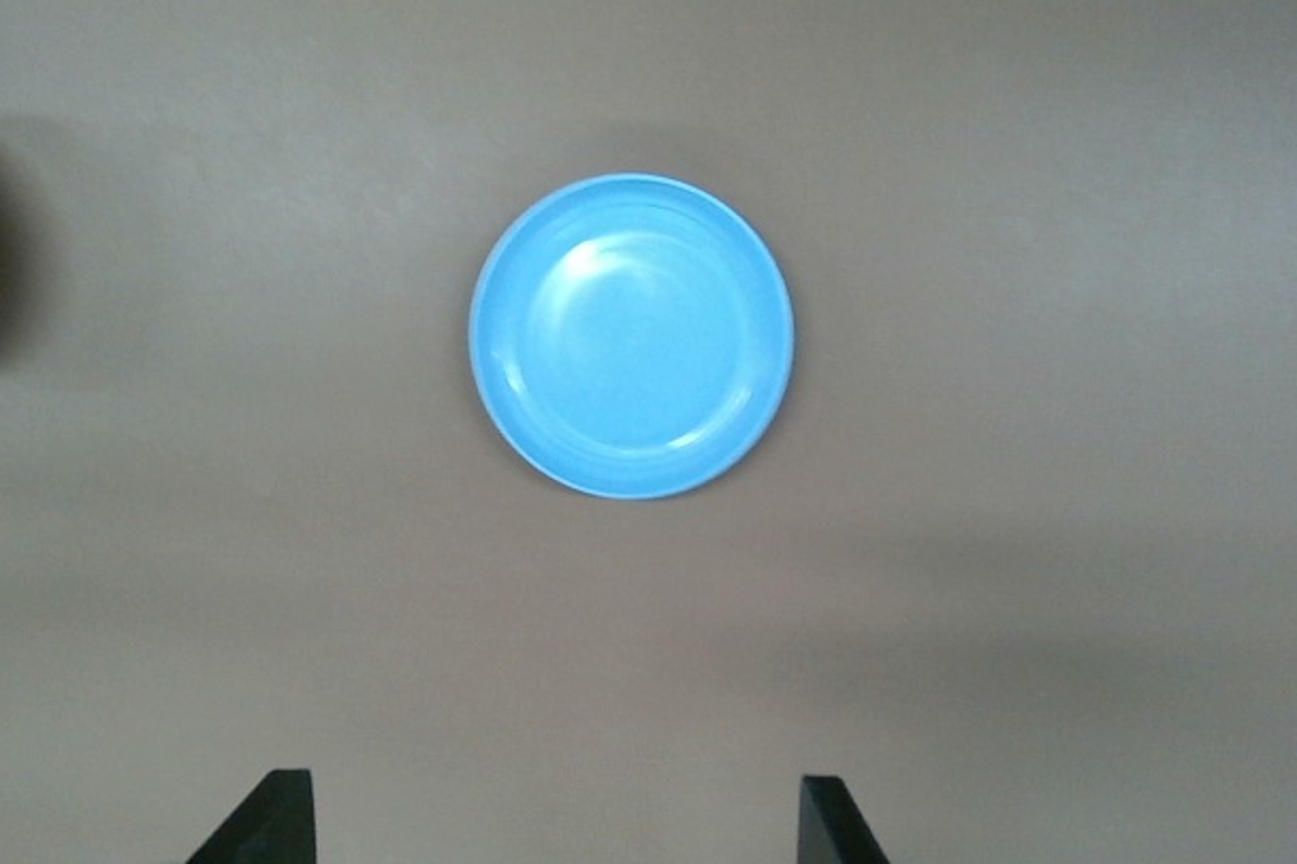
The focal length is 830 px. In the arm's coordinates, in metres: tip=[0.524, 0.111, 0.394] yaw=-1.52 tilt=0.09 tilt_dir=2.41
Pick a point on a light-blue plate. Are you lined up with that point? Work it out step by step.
Light-blue plate: pixel (630, 329)
Where the gripper would land: (636, 476)
Error right in the picture ≈ -0.004 m
Error up in the picture ≈ 0.094 m
Picture right, in the arm's axes = (cos(yaw), sin(yaw)) = (cos(-1.52), sin(-1.52)) = (0.051, -0.999)
Picture up, in the arm's axes = (-sin(yaw), cos(yaw)) = (0.999, 0.051)
Move = error right × picture right + error up × picture up = -0.004 × (0.051, -0.999) + 0.094 × (0.999, 0.051) = (0.094, 0.009) m
Goal = tip + move = (0.524, 0.111) + (0.094, 0.009) = (0.618, 0.120) m
Length of the move = √(0.094² + 0.009²) = 0.094 m
Lined up (within 0.02 m)? 0.094 ≥ 0.02, so no
